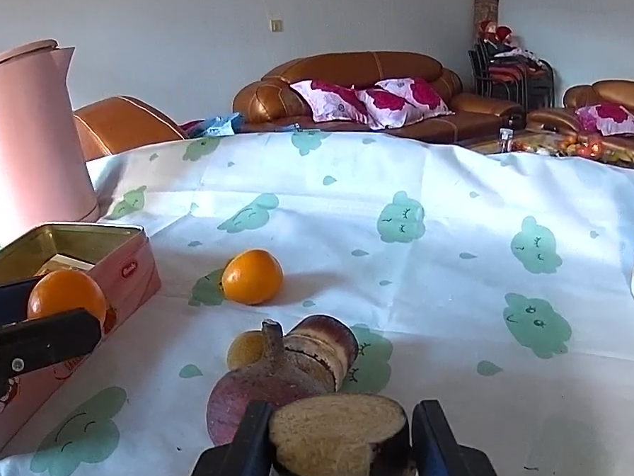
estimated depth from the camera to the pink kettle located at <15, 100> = 320 mm
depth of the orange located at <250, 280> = 276 mm
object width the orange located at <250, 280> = 41 mm
